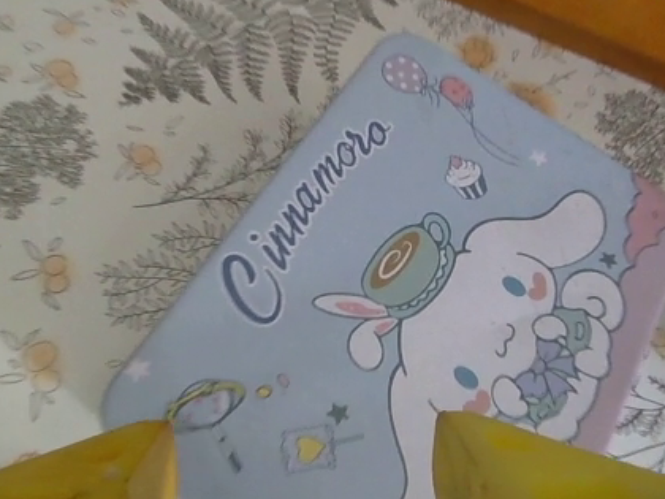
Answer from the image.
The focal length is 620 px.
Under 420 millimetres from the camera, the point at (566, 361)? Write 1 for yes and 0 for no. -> 1
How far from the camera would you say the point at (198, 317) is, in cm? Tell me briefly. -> The z-distance from the camera to the point at (198, 317) is 17.5 centimetres.
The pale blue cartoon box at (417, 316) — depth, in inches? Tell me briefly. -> From the lens, the pale blue cartoon box at (417, 316) is about 7.5 inches away.
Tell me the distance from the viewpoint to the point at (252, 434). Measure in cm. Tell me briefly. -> Seen from the camera, the point at (252, 434) lies at a depth of 16.8 centimetres.
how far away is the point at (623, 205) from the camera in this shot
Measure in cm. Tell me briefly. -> Looking through the camera, the point at (623, 205) is about 21.9 centimetres away.
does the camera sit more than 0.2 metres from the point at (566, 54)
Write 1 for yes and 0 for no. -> 1
